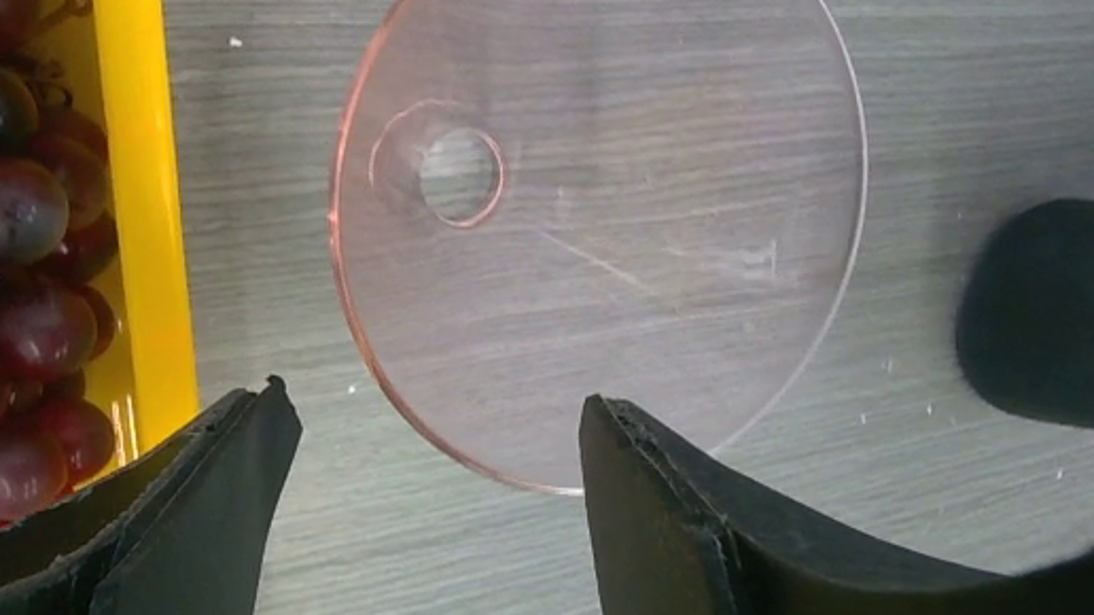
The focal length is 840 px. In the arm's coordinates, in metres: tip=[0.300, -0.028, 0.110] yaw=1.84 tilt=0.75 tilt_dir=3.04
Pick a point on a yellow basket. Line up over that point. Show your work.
Yellow basket: at (140, 117)
Spot straight below the gripper: (326, 314)
Offset right in the image: about -0.046 m
Offset up in the image: about 0.052 m
Image right, in the arm's axes = (cos(yaw), sin(yaw)) = (cos(1.84), sin(1.84)) = (-0.266, 0.964)
Image up, in the arm's axes = (-sin(yaw), cos(yaw)) = (-0.964, -0.266)
Move = offset right * image right + offset up * image up = -0.046 * (-0.266, 0.964) + 0.052 * (-0.964, -0.266) = (-0.038, -0.058) m
Target = tip + move = (0.300, -0.028) + (-0.038, -0.058) = (0.262, -0.086) m
Distance to move = sqrt((-0.038)^2 + (-0.058)^2) = 0.069 m
Lined up already (within 0.02 m)? 0.069 >= 0.02, so no
